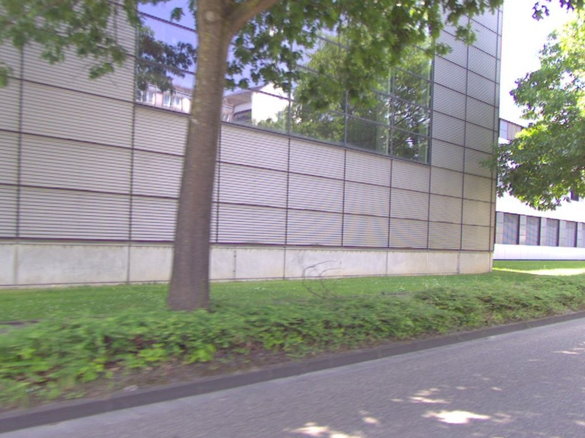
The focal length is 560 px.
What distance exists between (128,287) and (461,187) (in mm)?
17150

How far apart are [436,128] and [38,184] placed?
1659 centimetres

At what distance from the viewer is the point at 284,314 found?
7164 mm

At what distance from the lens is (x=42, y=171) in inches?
474

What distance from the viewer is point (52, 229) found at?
1220 centimetres

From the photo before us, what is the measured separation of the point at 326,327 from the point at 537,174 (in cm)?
1990

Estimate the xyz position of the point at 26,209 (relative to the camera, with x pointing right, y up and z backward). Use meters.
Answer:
(-5.78, 0.19, -11.79)

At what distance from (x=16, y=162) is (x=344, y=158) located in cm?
1103

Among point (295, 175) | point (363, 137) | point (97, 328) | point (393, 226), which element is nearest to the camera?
point (97, 328)

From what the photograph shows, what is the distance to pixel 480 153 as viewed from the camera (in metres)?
26.5

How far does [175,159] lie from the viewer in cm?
1452

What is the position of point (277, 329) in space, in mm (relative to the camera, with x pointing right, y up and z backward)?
(-201, -1335, -7005)

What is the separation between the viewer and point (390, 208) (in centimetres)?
2154

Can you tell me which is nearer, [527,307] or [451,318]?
[451,318]

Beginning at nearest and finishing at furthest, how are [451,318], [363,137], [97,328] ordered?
[97,328] < [451,318] < [363,137]

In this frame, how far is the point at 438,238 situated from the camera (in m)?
24.0

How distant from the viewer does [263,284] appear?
14704 millimetres

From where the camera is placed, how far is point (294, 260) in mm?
17883

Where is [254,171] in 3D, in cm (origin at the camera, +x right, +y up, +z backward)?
(-114, 134, -1657)

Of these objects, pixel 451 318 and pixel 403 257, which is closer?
pixel 451 318

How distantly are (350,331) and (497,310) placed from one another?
14.4ft

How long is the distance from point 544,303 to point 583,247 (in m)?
45.3

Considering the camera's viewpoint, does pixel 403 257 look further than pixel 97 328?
Yes
